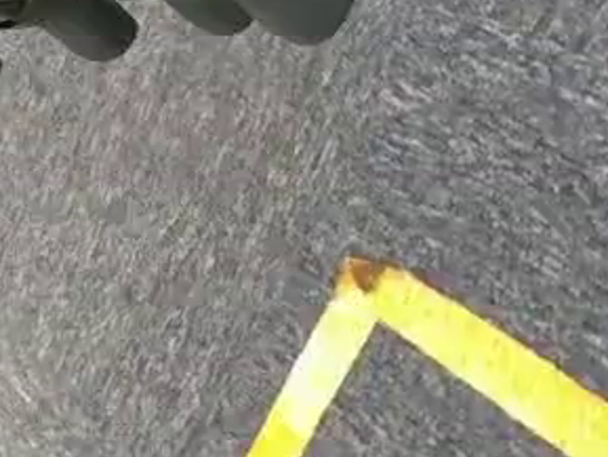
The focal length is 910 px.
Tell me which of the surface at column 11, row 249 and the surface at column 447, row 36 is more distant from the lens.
the surface at column 11, row 249
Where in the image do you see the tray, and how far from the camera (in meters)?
tray not found
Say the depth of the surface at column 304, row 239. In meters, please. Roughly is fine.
0.69 meters
